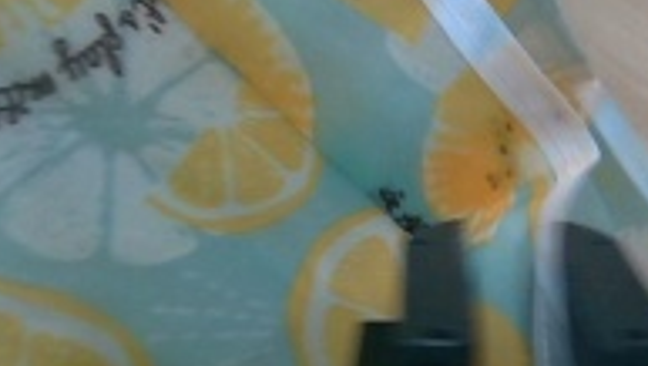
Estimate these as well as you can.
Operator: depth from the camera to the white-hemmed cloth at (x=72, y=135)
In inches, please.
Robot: 6.8 inches
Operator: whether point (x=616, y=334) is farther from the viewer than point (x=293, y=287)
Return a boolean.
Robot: false
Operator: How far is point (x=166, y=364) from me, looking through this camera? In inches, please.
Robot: 6.3 inches
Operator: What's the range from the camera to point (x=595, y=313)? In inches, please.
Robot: 2.9 inches
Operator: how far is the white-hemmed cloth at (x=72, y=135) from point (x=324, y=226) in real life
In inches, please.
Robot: 2.4 inches
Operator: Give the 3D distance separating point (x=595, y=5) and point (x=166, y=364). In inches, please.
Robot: 6.1 inches
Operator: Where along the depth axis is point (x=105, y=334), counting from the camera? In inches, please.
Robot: 6.3 inches
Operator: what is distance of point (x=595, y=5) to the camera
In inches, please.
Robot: 8.3 inches
